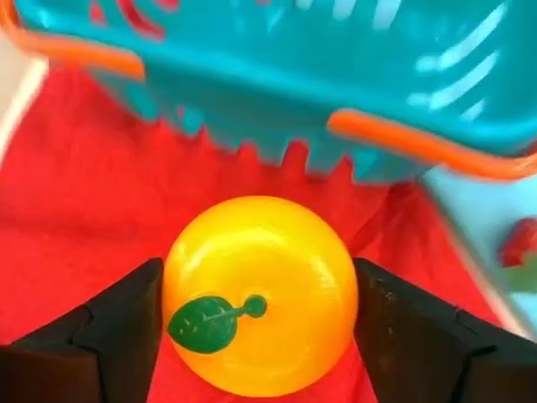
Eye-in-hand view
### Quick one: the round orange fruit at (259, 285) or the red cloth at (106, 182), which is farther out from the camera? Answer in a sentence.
I'd go with the red cloth.

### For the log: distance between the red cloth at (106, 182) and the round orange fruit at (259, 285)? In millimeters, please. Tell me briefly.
159 millimeters or so.

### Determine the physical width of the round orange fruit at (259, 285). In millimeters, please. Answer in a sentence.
My estimate is 46 millimeters.

